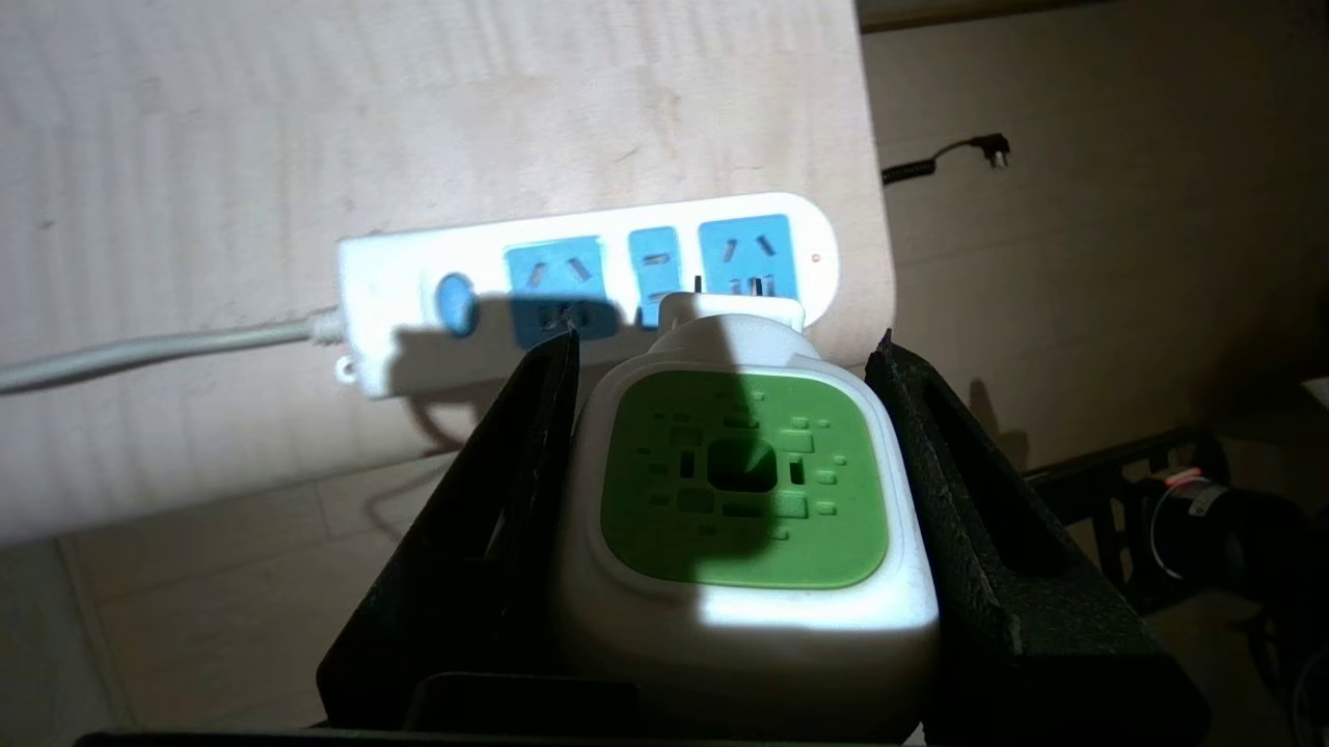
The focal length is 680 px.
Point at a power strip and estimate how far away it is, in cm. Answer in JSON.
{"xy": [459, 294], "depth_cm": 22.0}
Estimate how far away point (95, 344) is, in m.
0.22
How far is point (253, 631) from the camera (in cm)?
93.3
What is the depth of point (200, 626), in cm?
91.8
